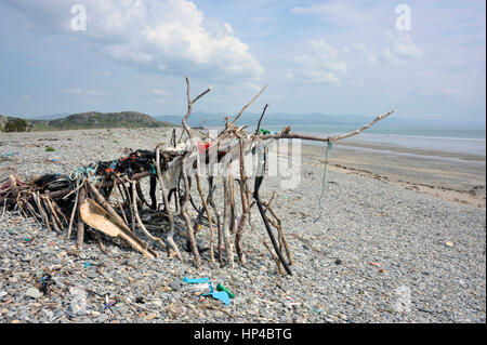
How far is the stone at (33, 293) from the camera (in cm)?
352.6
